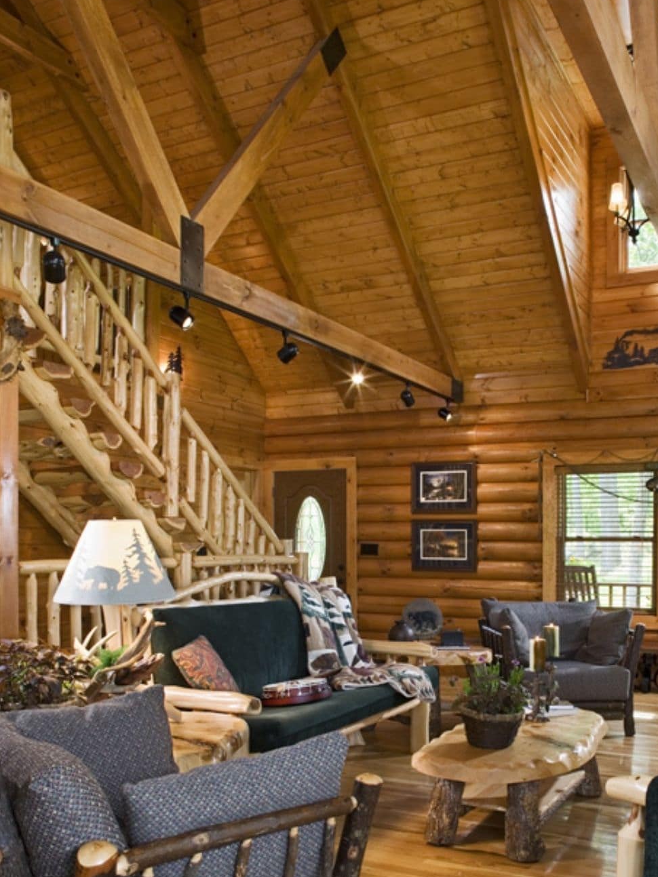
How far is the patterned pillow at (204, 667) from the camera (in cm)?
452.3
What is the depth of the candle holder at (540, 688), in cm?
469.9
